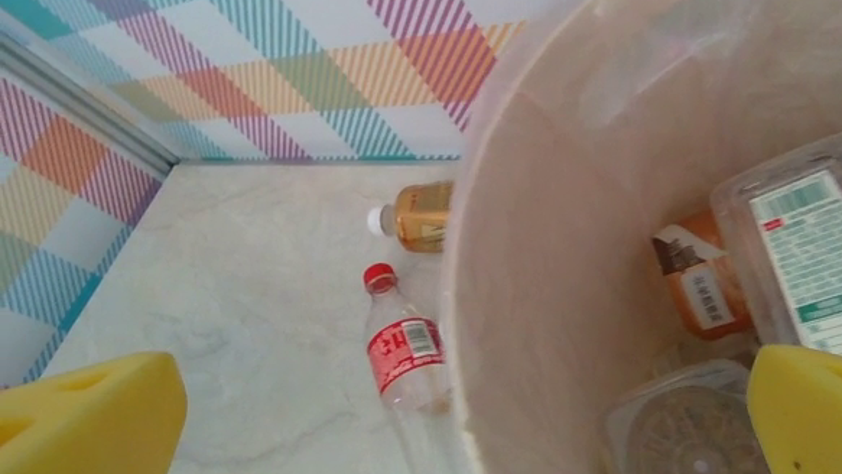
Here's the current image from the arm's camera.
1. Is the gripper to the left of the red-capped bottle at [405, 353] in the image?
a: Yes b: No
b
2. Are the gripper fingertips closer than 10 centimeters to the lined bin at [605, 149]?
a: No b: Yes
a
3. Is the white-green label at [838, 266] left or right of the gripper, and by how much?
a: right 11.7 centimeters b: left 11.7 centimeters
a
4. how far do the fingers have to go forward to get to the white-green label at [838, 266]
a: 7.5 centimeters b: 34.0 centimeters c: 16.0 centimeters
a
5. How far does the TCP still need to travel forward to reach the level of the red-capped bottle at [405, 353]?
a: 26.3 centimeters b: 53.8 centimeters c: 77.0 centimeters d: 37.6 centimeters
a
